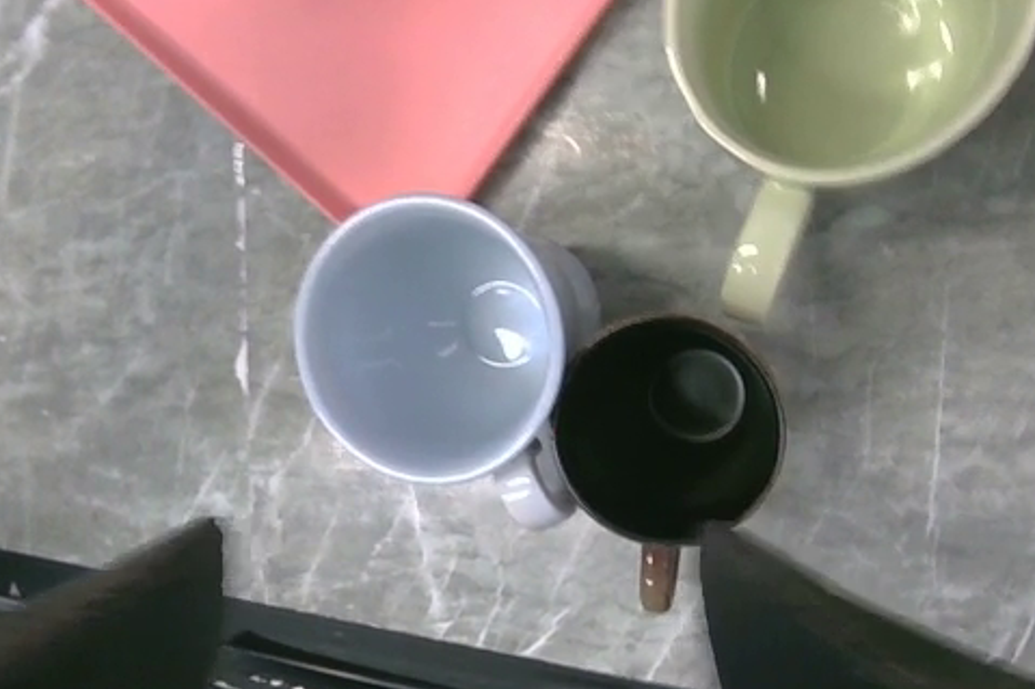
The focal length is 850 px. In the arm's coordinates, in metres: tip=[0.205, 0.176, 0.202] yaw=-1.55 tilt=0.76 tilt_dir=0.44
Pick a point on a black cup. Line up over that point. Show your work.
Black cup: at (670, 430)
Where the gripper would land: (660, 397)
Gap right in the picture ~ 0.005 m
Gap up in the picture ~ -0.013 m
Picture right, in the arm's axes = (cos(yaw), sin(yaw)) = (cos(-1.55), sin(-1.55)) = (0.021, -1.000)
Picture up, in the arm's axes = (-sin(yaw), cos(yaw)) = (1.000, 0.021)
Move = gap right * picture right + gap up * picture up = 0.005 * (0.021, -1.000) + (-0.013) * (1.000, 0.021) = (-0.013, -0.005) m
New position = tip + move = (0.205, 0.176) + (-0.013, -0.005) = (0.192, 0.171) m
Length of the move = sqrt((-0.013)**2 + (-0.005)**2) = 0.014 m
Lined up to begin with (within 0.02 m)? 0.014 < 0.02, so yes
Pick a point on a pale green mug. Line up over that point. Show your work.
Pale green mug: at (837, 50)
Where the gripper would land: (660, 397)
Gap right in the picture ~ 0.054 m
Gap up in the picture ~ 0.118 m
Picture right, in the arm's axes = (cos(yaw), sin(yaw)) = (cos(-1.55), sin(-1.55)) = (0.021, -1.000)
Picture up, in the arm's axes = (-sin(yaw), cos(yaw)) = (1.000, 0.021)
Move = gap right * picture right + gap up * picture up = 0.054 * (0.021, -1.000) + 0.118 * (1.000, 0.021) = (0.119, -0.052) m
New position = tip + move = (0.205, 0.176) + (0.119, -0.052) = (0.324, 0.124) m
Length of the move = sqrt(0.119**2 + (-0.052)**2) = 0.130 m
Lined up to begin with (within 0.02 m)? 0.130 >= 0.02, so no
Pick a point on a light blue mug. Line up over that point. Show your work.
Light blue mug: at (439, 320)
Where the gripper would land: (660, 397)
Gap right in the picture ~ -0.075 m
Gap up in the picture ~ 0.029 m
Picture right, in the arm's axes = (cos(yaw), sin(yaw)) = (cos(-1.55), sin(-1.55)) = (0.021, -1.000)
Picture up, in the arm's axes = (-sin(yaw), cos(yaw)) = (1.000, 0.021)
Move = gap right * picture right + gap up * picture up = -0.075 * (0.021, -1.000) + 0.029 * (1.000, 0.021) = (0.027, 0.076) m
New position = tip + move = (0.205, 0.176) + (0.027, 0.076) = (0.232, 0.252) m
Length of the move = sqrt(0.027**2 + 0.076**2) = 0.081 m
Lined up to begin with (within 0.02 m)? 0.081 >= 0.02, so no
